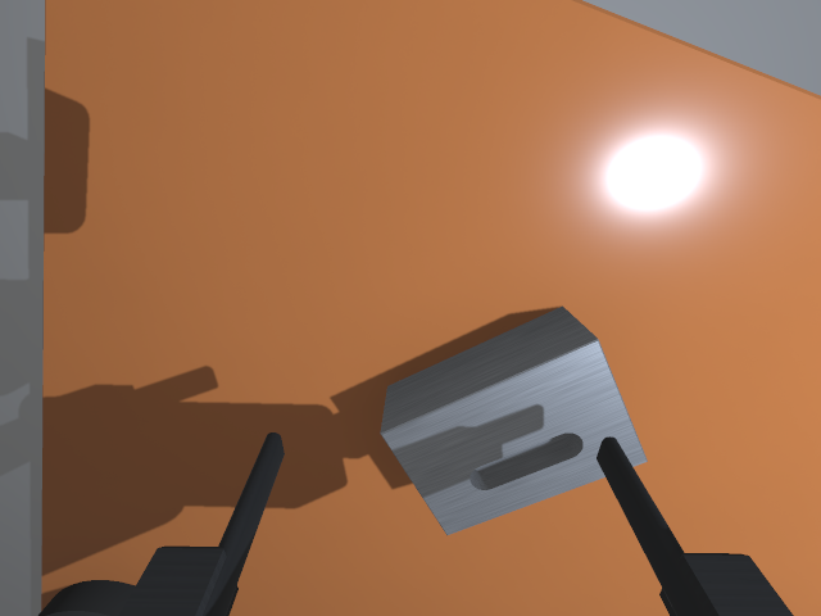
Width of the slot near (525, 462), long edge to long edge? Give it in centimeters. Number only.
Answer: 1.2
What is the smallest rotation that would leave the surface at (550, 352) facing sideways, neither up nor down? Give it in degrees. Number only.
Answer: 1
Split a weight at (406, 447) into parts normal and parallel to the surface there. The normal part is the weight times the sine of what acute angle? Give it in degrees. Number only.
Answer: 90
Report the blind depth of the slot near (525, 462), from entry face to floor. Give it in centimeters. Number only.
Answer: 1.1
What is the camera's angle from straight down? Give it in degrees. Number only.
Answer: 19
